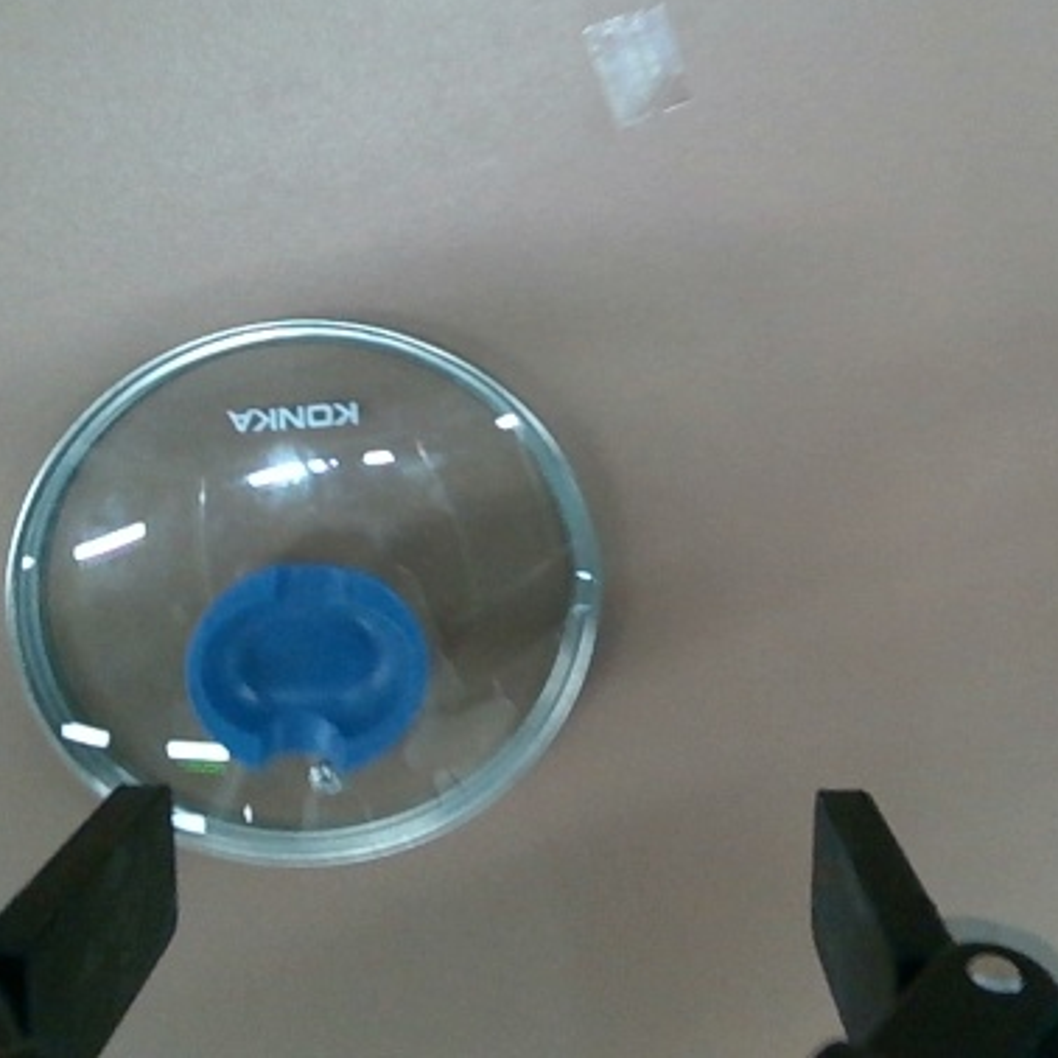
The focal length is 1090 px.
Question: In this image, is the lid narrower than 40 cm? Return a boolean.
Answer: true

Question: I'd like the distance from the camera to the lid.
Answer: approx. 29.1 cm

